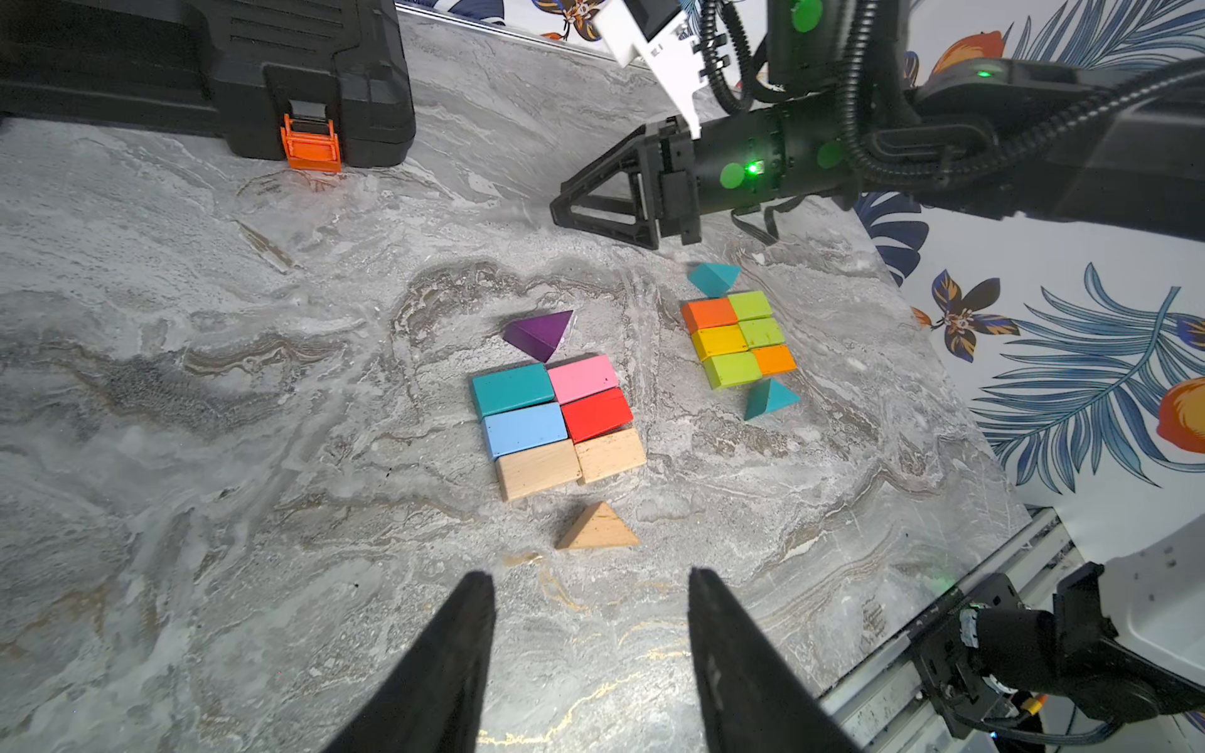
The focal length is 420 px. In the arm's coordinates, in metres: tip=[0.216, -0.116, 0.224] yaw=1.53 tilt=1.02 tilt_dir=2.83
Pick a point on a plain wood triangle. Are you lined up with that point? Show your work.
Plain wood triangle: at (596, 531)
Going straight down, the gripper lands at: (458, 598)
Offset right in the image ≈ 0.089 m
Offset up in the image ≈ 0.041 m
Image right, in the arm's axes = (cos(yaw), sin(yaw)) = (cos(1.53), sin(1.53)) = (0.041, 0.999)
Image up, in the arm's axes = (-sin(yaw), cos(yaw)) = (-0.999, 0.041)
Move = offset right × image right + offset up × image up = 0.089 × (0.041, 0.999) + 0.041 × (-0.999, 0.041) = (-0.037, 0.091) m
Goal = tip + move = (0.216, -0.116) + (-0.037, 0.091) = (0.179, -0.025) m
Length of the move = √((-0.037)² + 0.091²) = 0.098 m
Lined up (within 0.02 m)? 0.098 ≥ 0.02, so no
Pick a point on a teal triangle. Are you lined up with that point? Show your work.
Teal triangle: at (772, 396)
Going straight down, the gripper lands at: (458, 598)
Offset right in the image ≈ 0.273 m
Offset up in the image ≈ 0.166 m
Image right, in the arm's axes = (cos(yaw), sin(yaw)) = (cos(1.53), sin(1.53)) = (0.041, 0.999)
Image up, in the arm's axes = (-sin(yaw), cos(yaw)) = (-0.999, 0.041)
Move = offset right × image right + offset up × image up = 0.273 × (0.041, 0.999) + 0.166 × (-0.999, 0.041) = (-0.155, 0.280) m
Goal = tip + move = (0.216, -0.116) + (-0.155, 0.280) = (0.061, 0.164) m
Length of the move = √((-0.155)² + 0.280²) = 0.320 m
Lined up (within 0.02 m)? 0.320 ≥ 0.02, so no
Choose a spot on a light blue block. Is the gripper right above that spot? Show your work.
Light blue block: at (533, 427)
Going straight down, the gripper lands at: (458, 598)
Offset right in the image ≈ 0.037 m
Offset up in the image ≈ 0.107 m
Image right, in the arm's axes = (cos(yaw), sin(yaw)) = (cos(1.53), sin(1.53)) = (0.041, 0.999)
Image up, in the arm's axes = (-sin(yaw), cos(yaw)) = (-0.999, 0.041)
Move = offset right × image right + offset up × image up = 0.037 × (0.041, 0.999) + 0.107 × (-0.999, 0.041) = (-0.105, 0.041) m
Goal = tip + move = (0.216, -0.116) + (-0.105, 0.041) = (0.111, -0.075) m
Length of the move = √((-0.105)² + 0.041²) = 0.113 m
Lined up (within 0.02 m)? 0.113 ≥ 0.02, so no
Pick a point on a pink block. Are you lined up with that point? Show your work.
Pink block: at (583, 378)
Going straight down, the gripper lands at: (458, 598)
Offset right in the image ≈ 0.077 m
Offset up in the image ≈ 0.153 m
Image right, in the arm's axes = (cos(yaw), sin(yaw)) = (cos(1.53), sin(1.53)) = (0.041, 0.999)
Image up, in the arm's axes = (-sin(yaw), cos(yaw)) = (-0.999, 0.041)
Move = offset right × image right + offset up × image up = 0.077 × (0.041, 0.999) + 0.153 × (-0.999, 0.041) = (-0.150, 0.083) m
Goal = tip + move = (0.216, -0.116) + (-0.150, 0.083) = (0.066, -0.033) m
Length of the move = √((-0.150)² + 0.083²) = 0.171 m
Lined up (within 0.02 m)? 0.171 ≥ 0.02, so no
